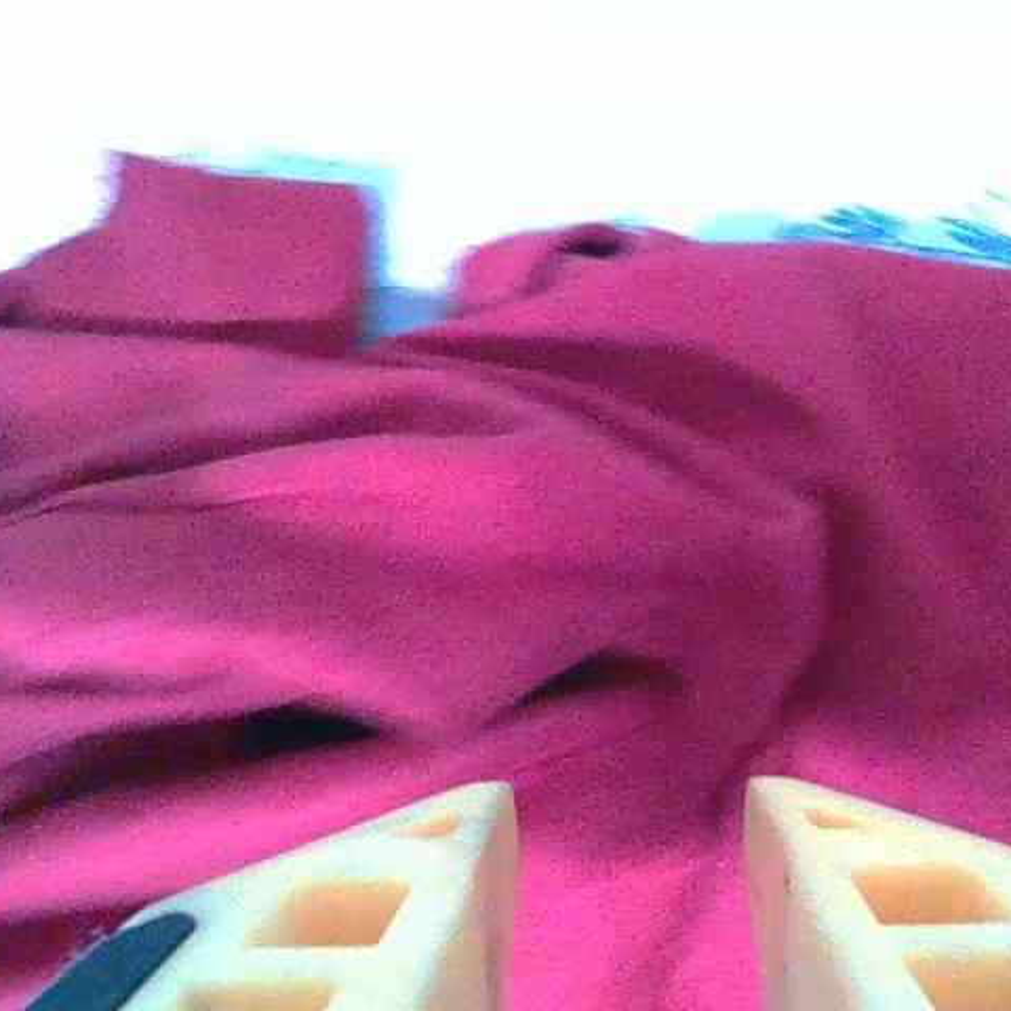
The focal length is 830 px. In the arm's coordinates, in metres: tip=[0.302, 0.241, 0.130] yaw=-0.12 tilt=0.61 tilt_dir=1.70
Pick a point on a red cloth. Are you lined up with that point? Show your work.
Red cloth: at (1005, 510)
Spot straight below the gripper: (675, 757)
Offset right in the picture ~ 0.063 m
Offset up in the picture ~ 0.044 m
Picture right, in the arm's axes = (cos(yaw), sin(yaw)) = (cos(-0.12), sin(-0.12)) = (0.993, -0.120)
Picture up, in the arm's axes = (-sin(yaw), cos(yaw)) = (0.120, 0.993)
Move = offset right * picture right + offset up * picture up = 0.063 * (0.993, -0.120) + 0.044 * (0.120, 0.993) = (0.068, 0.036) m
Target = tip + move = (0.302, 0.241) + (0.068, 0.036) = (0.370, 0.277) m
Distance to move = sqrt(0.068**2 + 0.036**2) = 0.077 m
Lined up (within 0.02 m)? 0.077 >= 0.02, so no
